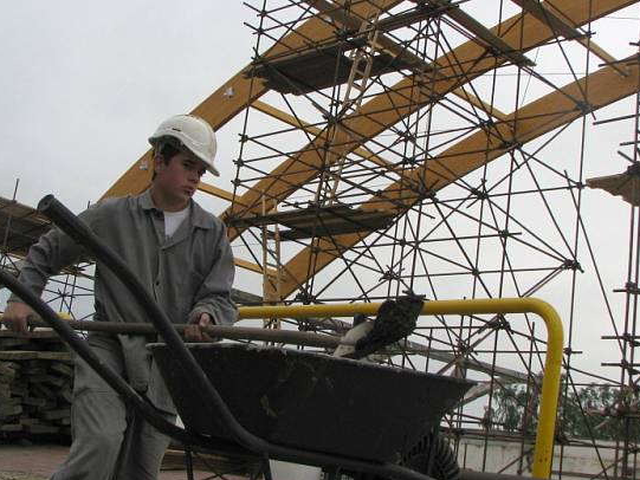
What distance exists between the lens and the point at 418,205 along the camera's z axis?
16.0 metres

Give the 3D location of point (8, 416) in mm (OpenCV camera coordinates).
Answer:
(-2484, 1410, 8093)

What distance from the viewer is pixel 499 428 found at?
14.8m

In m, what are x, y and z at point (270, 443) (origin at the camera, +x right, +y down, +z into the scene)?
(-0.16, 0.65, 3.23)

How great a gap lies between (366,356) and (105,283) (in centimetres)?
119

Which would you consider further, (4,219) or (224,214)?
(4,219)

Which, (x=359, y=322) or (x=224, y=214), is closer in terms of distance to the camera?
(x=359, y=322)

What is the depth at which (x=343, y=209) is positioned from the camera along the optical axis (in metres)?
15.4

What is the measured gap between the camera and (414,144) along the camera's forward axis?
49.2 feet

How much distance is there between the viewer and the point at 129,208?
4046 millimetres

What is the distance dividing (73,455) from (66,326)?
0.63 metres

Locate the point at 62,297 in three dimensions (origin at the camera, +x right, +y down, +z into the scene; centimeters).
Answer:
(-661, 147, 2586)

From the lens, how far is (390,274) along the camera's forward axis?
15127 mm

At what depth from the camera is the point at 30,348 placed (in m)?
8.52

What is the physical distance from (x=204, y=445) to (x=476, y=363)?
11.9 meters

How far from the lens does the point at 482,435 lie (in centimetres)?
1411

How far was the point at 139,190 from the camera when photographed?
2088cm

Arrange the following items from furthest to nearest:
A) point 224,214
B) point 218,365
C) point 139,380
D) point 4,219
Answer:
point 4,219 > point 224,214 > point 139,380 > point 218,365

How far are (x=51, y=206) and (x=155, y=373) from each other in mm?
1379

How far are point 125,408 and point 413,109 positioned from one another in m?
13.1

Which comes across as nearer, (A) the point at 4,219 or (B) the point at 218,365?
(B) the point at 218,365

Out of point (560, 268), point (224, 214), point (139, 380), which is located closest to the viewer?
point (139, 380)

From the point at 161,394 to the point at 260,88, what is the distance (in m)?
15.1
